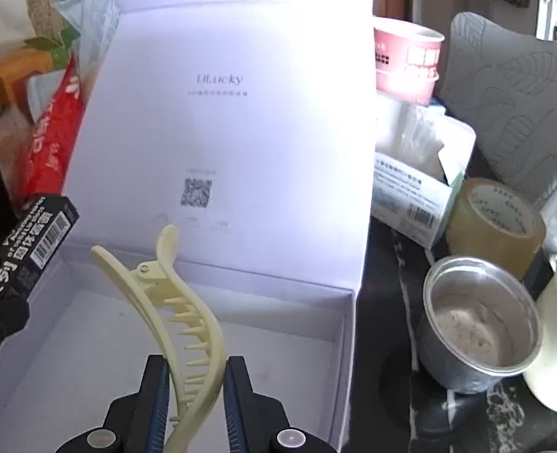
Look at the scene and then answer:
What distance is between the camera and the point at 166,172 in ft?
0.804

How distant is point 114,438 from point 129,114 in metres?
0.248

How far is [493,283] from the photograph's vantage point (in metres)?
0.249

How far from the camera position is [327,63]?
0.835 feet

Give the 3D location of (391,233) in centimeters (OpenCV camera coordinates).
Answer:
(11.3, 0.5, 35.7)

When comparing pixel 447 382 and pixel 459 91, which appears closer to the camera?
pixel 447 382

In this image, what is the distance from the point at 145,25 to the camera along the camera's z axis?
0.921 feet

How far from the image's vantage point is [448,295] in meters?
0.262

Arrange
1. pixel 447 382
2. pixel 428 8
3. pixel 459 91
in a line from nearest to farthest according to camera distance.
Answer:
pixel 447 382
pixel 459 91
pixel 428 8

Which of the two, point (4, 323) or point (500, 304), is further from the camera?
point (500, 304)

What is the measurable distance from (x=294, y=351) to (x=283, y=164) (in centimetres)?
12.5

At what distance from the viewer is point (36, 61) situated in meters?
0.393

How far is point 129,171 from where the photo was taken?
9.76 inches

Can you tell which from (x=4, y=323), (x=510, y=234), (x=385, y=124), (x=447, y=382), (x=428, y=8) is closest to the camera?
(x=4, y=323)

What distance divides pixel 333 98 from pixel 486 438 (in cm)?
25.6

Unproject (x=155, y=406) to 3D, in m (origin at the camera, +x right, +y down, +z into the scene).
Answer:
(-0.029, 0.044, 0.080)

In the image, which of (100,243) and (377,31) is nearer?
(100,243)

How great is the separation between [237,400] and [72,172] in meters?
0.239

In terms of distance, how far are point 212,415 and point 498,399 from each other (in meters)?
0.210

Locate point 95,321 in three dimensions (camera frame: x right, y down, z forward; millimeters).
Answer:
(-139, 72, 252)

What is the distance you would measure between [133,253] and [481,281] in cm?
25.8

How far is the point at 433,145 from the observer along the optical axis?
30.8 cm

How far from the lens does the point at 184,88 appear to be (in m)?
0.259
